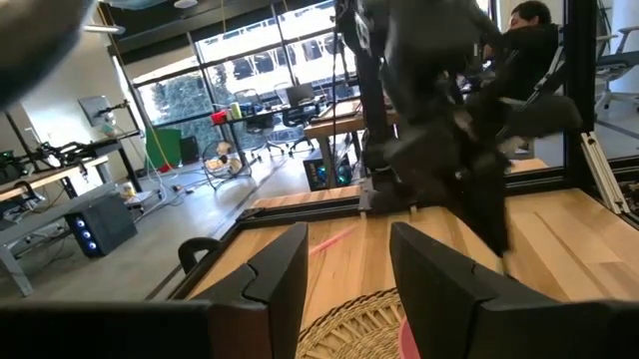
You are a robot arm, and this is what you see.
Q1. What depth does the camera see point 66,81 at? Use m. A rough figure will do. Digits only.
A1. 3.5

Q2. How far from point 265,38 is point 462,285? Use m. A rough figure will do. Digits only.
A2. 4.6

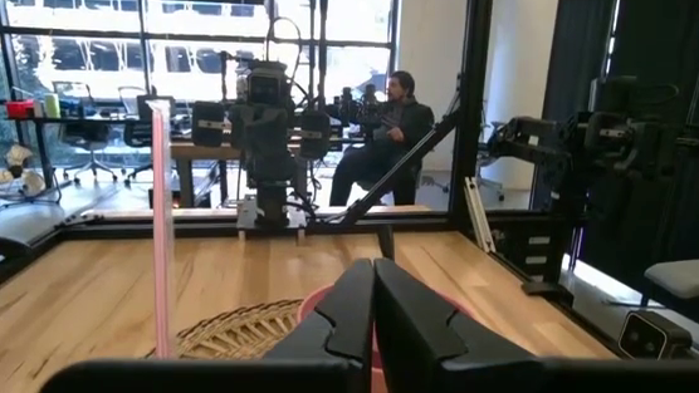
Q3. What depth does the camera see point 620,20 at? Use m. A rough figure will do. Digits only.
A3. 2.4

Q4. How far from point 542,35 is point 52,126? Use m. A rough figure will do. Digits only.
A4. 4.4

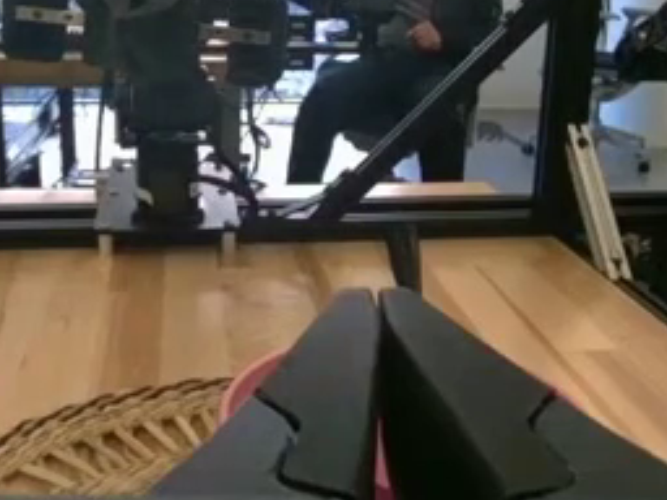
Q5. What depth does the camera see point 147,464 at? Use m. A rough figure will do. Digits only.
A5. 0.4

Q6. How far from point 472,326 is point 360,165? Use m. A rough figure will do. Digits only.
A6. 0.2

